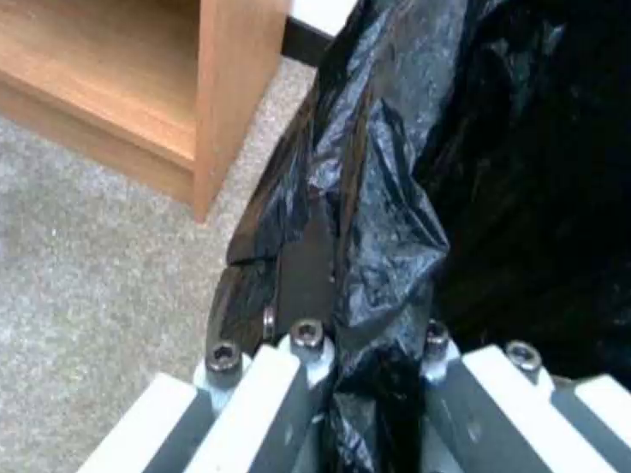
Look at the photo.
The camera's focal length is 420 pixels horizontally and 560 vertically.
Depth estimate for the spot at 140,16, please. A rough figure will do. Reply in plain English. In this image, the depth of the spot at 140,16 is roughly 54 cm.
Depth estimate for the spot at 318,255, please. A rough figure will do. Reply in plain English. In this image, the depth of the spot at 318,255 is roughly 11 cm.
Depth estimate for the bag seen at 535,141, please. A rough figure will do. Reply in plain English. In this image, the depth of the bag seen at 535,141 is roughly 19 cm.
